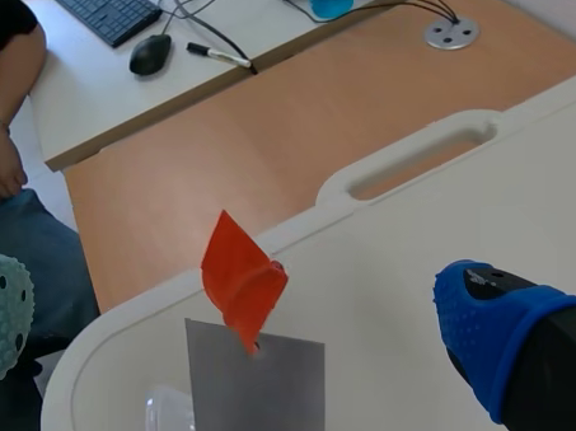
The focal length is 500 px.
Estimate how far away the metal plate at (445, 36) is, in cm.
69.8
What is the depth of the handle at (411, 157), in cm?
31.5
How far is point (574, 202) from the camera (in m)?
0.27
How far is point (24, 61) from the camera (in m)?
0.86
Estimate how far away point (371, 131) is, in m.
0.65
